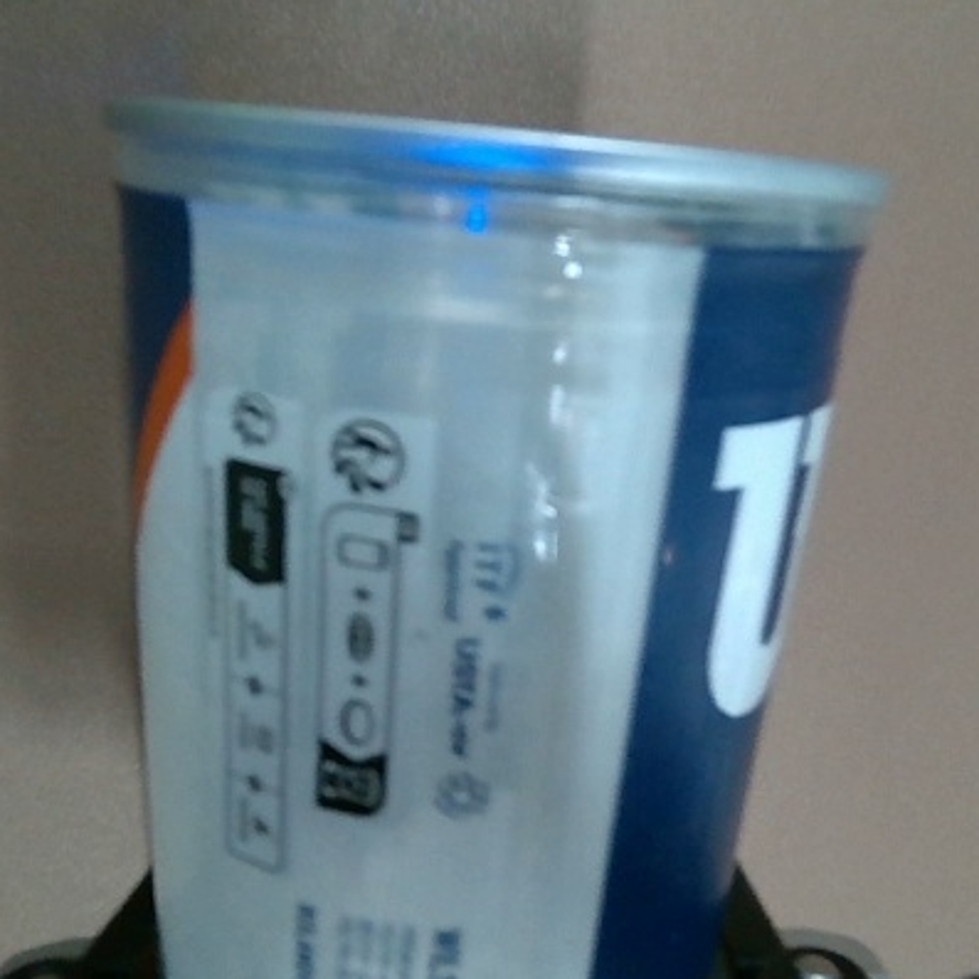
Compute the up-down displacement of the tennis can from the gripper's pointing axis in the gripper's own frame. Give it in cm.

Up 5.8 cm

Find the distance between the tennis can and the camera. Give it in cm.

Approximately 8.6 cm

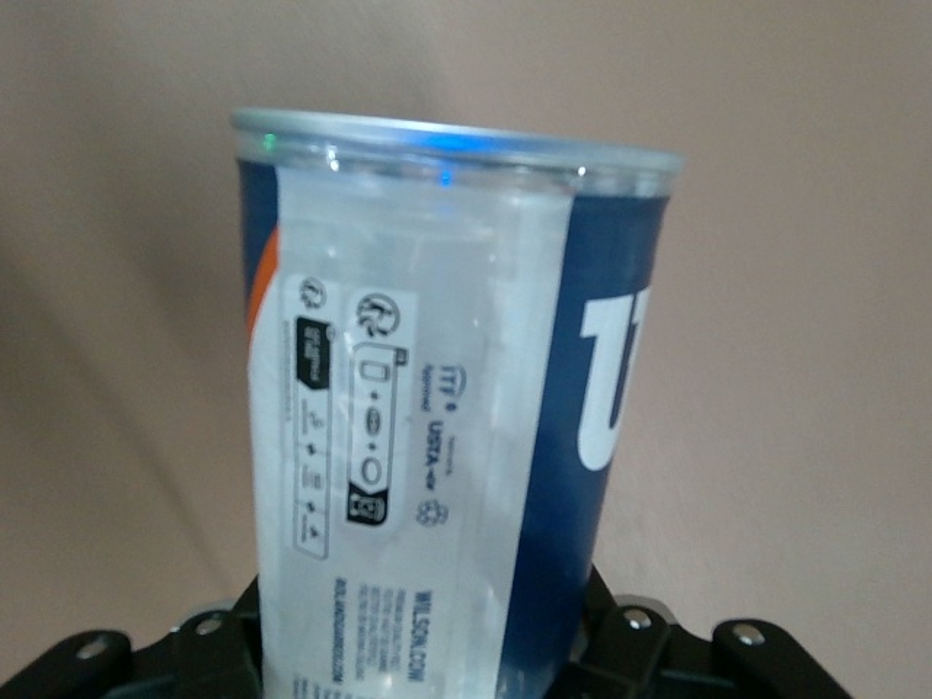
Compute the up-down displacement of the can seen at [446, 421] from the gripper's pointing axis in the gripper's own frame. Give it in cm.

Up 5.7 cm

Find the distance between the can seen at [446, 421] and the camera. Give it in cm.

Approximately 8.9 cm

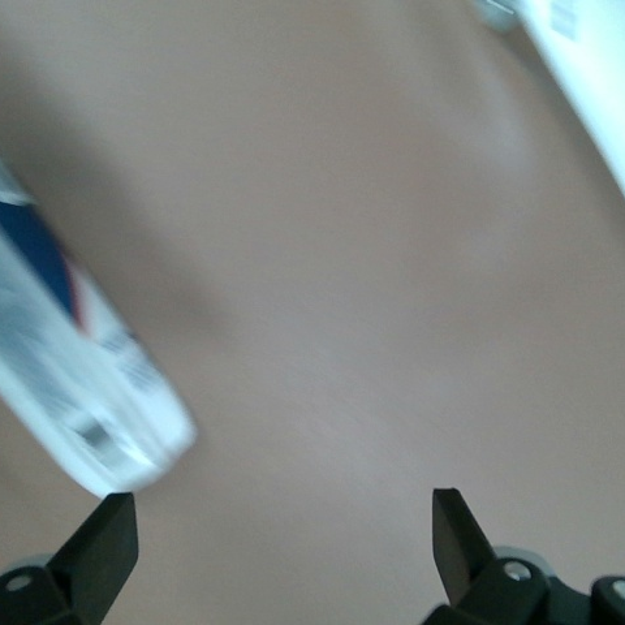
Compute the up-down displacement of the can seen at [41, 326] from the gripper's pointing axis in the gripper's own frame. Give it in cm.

Up 4.2 cm

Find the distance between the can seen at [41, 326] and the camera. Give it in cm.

Approximately 26.5 cm

